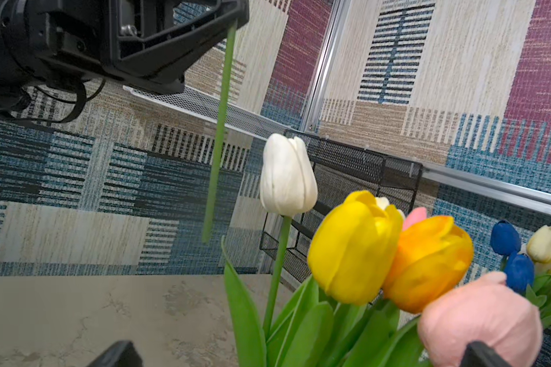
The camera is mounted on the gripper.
Input: Is the blue tulip at 505,238 in the direction the gripper goes when it moves left in the camera image?
Output: No.
Input: Would the test x > width / 2 evaluate to true for the blue tulip at 505,238?
Output: Yes.
Input: To focus on the blue tulip at 505,238 instead of the pink tulip at 478,312, should a photographer set the lens farther or nearer?
Output: Farther.
Input: Which gripper side, right or left, should face the pink tulip at 478,312 for a sideways push, as the camera sees it?
Output: Right.
Input: Bucketing x into two bins where bin 0 is the right half, which does the pink tulip at 478,312 fall in, column 0 or column 1?
Output: Column 0.
